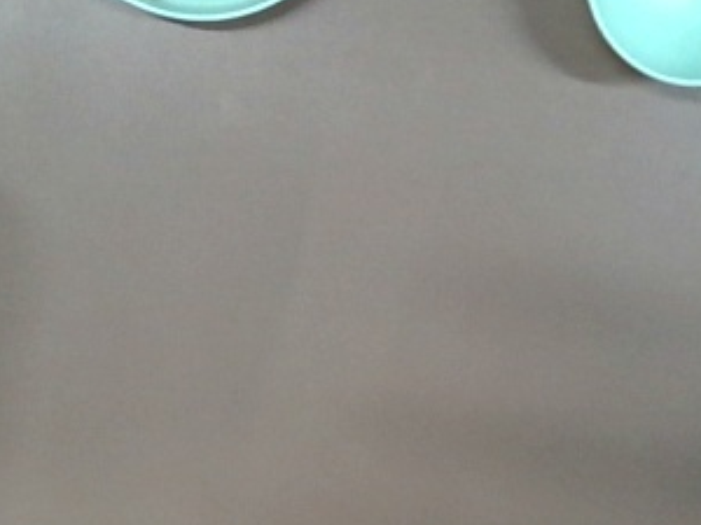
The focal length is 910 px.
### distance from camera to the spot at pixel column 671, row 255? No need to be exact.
609mm.

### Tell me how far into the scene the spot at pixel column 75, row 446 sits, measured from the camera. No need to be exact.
628mm.

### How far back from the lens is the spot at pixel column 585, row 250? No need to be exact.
608mm.

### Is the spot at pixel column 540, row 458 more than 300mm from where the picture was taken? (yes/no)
Yes.

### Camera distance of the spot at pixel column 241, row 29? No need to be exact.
583mm.

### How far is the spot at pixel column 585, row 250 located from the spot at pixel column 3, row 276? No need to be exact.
391mm.

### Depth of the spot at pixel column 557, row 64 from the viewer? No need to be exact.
588mm.

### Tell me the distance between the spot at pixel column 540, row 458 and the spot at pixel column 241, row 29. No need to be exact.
353mm.

